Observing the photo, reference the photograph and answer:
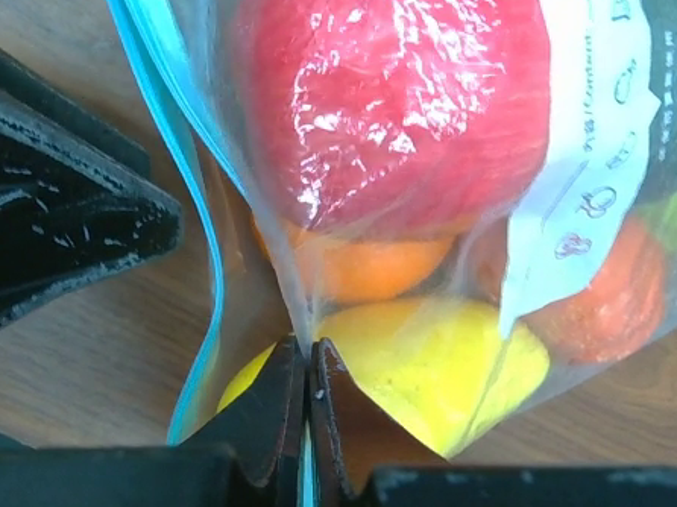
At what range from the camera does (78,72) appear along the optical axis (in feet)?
0.751

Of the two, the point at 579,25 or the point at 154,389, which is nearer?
the point at 579,25

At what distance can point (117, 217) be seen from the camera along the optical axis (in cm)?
11.4

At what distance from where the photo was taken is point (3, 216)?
3.82 inches

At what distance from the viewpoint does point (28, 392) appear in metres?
0.235

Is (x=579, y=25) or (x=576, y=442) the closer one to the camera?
(x=579, y=25)

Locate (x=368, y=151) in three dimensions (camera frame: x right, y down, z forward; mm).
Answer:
(7, -23, 137)

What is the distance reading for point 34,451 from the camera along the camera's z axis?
3.3 centimetres

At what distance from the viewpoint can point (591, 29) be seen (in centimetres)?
13.6

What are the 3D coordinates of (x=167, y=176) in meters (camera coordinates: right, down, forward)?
(-0.069, -0.031, 0.239)

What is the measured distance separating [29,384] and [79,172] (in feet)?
0.555

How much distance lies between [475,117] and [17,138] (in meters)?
0.091

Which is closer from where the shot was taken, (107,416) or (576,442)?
(107,416)

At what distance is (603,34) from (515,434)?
208 millimetres

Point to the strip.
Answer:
(161,56)

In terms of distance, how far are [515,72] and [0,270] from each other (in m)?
0.111

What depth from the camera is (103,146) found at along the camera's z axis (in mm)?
125

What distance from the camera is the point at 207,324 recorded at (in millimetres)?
250

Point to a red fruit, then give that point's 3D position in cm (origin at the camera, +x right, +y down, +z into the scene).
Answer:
(392, 72), at (1.2, -4.0, 13.3)
